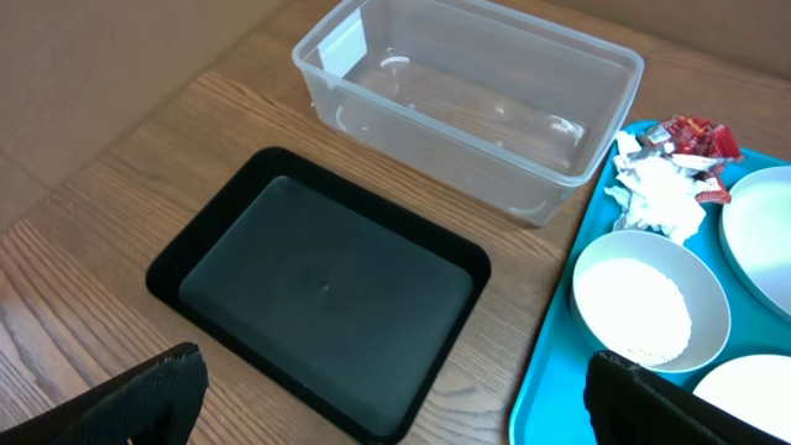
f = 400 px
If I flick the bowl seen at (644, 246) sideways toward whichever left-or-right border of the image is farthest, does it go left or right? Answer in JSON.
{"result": "left"}
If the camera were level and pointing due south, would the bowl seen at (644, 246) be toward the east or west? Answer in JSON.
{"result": "west"}
